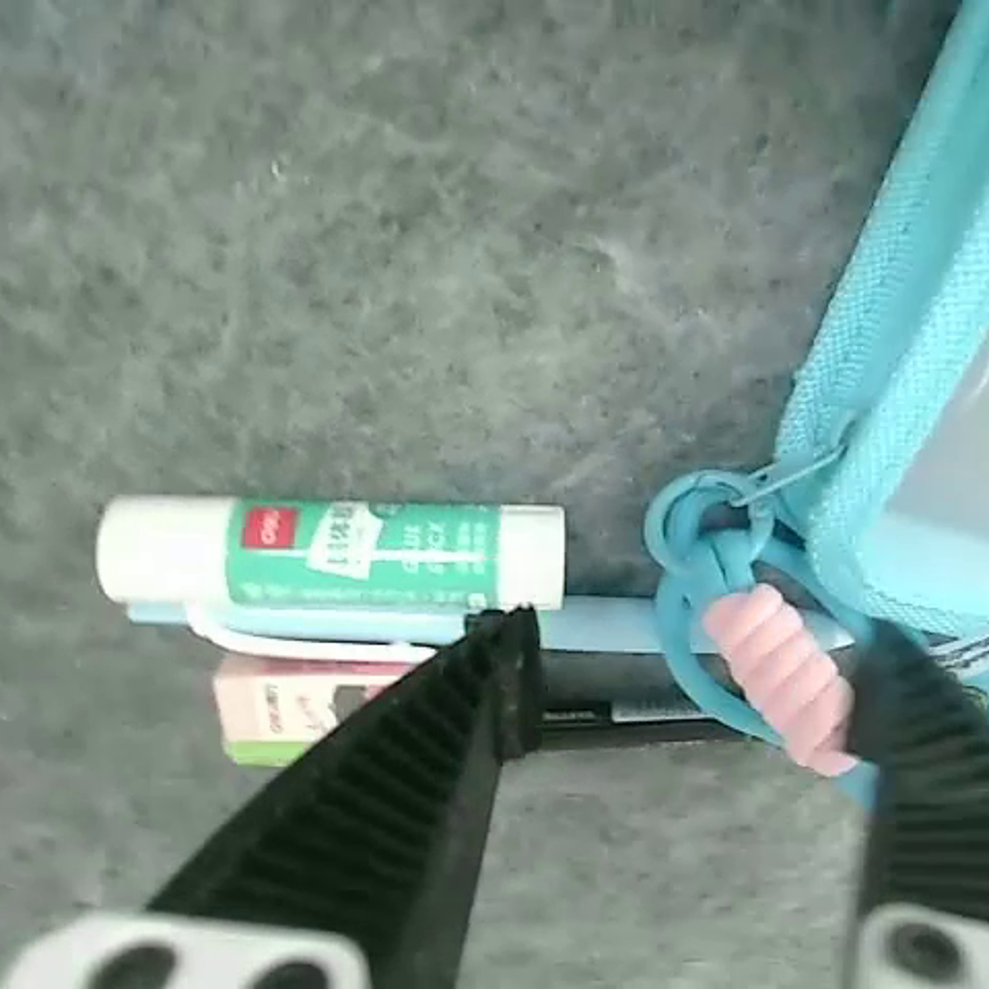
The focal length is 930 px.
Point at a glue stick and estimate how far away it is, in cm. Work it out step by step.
Pixel: (194, 551)
Endpoints: (97, 548), (563, 560)
Size in pixels = √((563 - 97)² + (560 - 548)²) = 466 px
True size ≈ 8.1 cm
Depth = focal length · true size / size in pixels = 930 · 8.1 / 466 = 16.2 cm
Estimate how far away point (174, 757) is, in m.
0.20
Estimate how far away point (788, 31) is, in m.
0.15
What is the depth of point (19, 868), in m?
0.21
